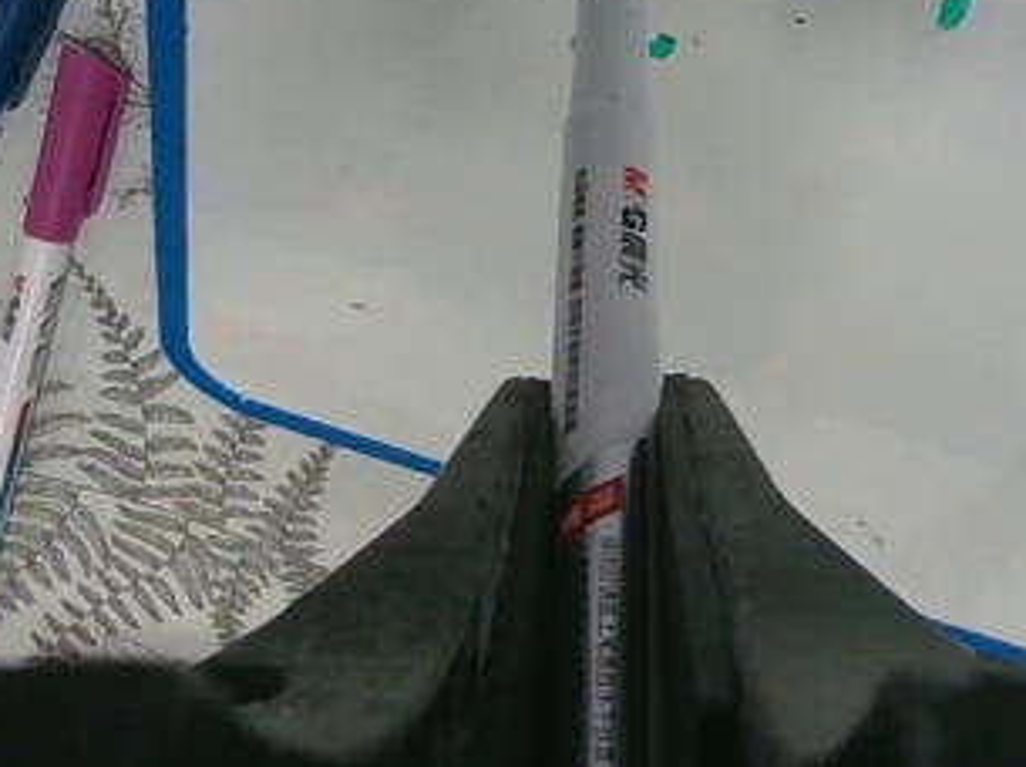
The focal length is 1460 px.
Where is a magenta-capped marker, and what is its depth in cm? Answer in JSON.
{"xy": [89, 75], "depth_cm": 30.9}
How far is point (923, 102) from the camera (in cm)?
20.0
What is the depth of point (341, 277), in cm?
26.7
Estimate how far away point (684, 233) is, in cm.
23.5
